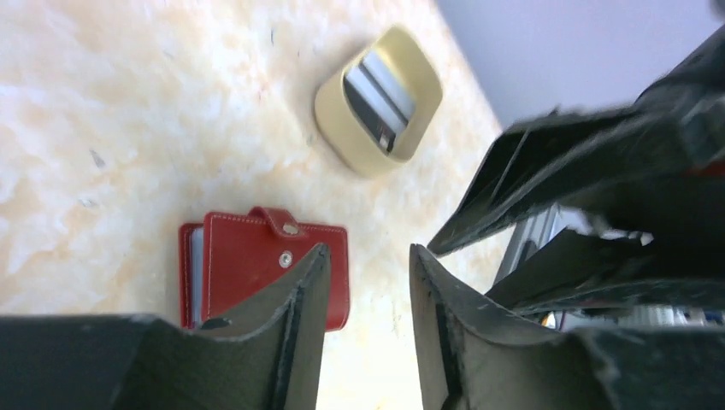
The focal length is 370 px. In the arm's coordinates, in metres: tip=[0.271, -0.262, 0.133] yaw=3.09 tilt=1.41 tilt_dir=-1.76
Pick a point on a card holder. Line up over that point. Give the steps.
Card holder: pixel (256, 264)
Going straight down, the gripper lands at: (242, 305)
Offset right in the image: about -0.006 m (as if seen from straight overhead; perspective puts the point's pixel right of the landing spot)
Offset up in the image: about 0.019 m
Image right, in the arm's axes = (cos(yaw), sin(yaw)) = (cos(3.09), sin(3.09)) = (-0.999, 0.052)
Image up, in the arm's axes = (-sin(yaw), cos(yaw)) = (-0.052, -0.999)
Move = offset right * image right + offset up * image up = -0.006 * (-0.999, 0.052) + 0.019 * (-0.052, -0.999) = (0.005, -0.019) m
Goal = tip + move = (0.271, -0.262) + (0.005, -0.019) = (0.276, -0.281) m
Distance to move = sqrt(0.005^2 + (-0.019)^2) = 0.01965 m
Lined up before moving (within 0.02 m)? 0.01965 < 0.02, so yes
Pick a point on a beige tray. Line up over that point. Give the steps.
Beige tray: pixel (342, 141)
Going straight down, the gripper lands at: (242, 305)
Offset right in the image: about 0.057 m
Offset up in the image: about 0.145 m
Image right, in the arm's axes = (cos(yaw), sin(yaw)) = (cos(3.09), sin(3.09)) = (-0.999, 0.052)
Image up, in the arm's axes = (-sin(yaw), cos(yaw)) = (-0.052, -0.999)
Move = offset right * image right + offset up * image up = 0.057 * (-0.999, 0.052) + 0.145 * (-0.052, -0.999) = (-0.064, -0.142) m
Goal = tip + move = (0.271, -0.262) + (-0.064, -0.142) = (0.207, -0.404) m
Distance to move = sqrt((-0.064)^2 + (-0.142)^2) = 0.156 m
Lined up before moving (within 0.02 m)? 0.156 >= 0.02, so no
